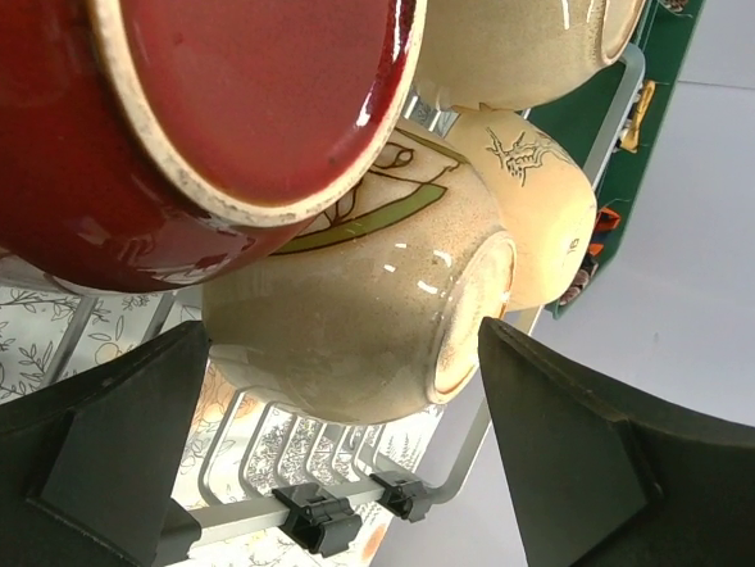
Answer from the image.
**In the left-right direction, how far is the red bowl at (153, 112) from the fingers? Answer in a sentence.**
The arm's lateral step to align the jaws with the red bowl at (153, 112) is 0.018 m to the left.

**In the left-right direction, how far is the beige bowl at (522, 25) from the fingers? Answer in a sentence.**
The arm's lateral step to align the jaws with the beige bowl at (522, 25) is 0.059 m to the right.

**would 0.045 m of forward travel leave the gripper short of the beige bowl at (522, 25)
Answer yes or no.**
yes

